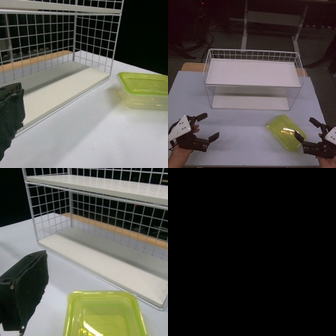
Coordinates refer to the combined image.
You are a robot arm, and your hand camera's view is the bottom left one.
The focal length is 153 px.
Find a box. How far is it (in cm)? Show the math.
Location: (105, 313)
Endpoints: (66, 313), (141, 313)
Size in pixels = 141 - 66 = 75 px
True size ≈ 11.8 cm
Depth = focal length × true size / size in pixels = 153 × 11.8 / 75 = 24.1 cm
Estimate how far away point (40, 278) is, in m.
0.083
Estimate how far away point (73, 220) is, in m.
0.646
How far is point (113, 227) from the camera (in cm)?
61.9
